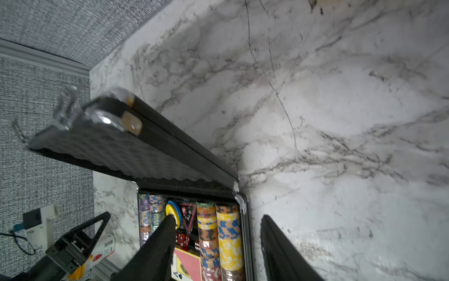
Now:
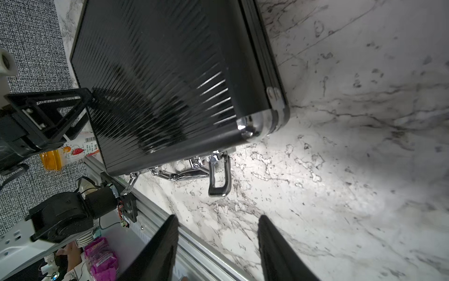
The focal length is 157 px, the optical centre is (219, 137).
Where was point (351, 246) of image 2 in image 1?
out of view
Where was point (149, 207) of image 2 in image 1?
out of view
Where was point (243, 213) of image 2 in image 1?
out of view
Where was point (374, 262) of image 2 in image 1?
out of view
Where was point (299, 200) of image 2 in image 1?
out of view
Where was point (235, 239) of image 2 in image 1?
out of view
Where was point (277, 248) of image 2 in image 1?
on the gripper
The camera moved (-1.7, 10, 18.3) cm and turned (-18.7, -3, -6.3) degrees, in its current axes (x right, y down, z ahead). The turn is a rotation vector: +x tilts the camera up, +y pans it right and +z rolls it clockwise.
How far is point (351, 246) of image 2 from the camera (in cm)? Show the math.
In image 1: out of view, so can't triangulate
Depth ≈ 13.0 cm
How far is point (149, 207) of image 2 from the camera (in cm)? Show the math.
In image 1: out of view, so can't triangulate
Depth ≈ 35.0 cm
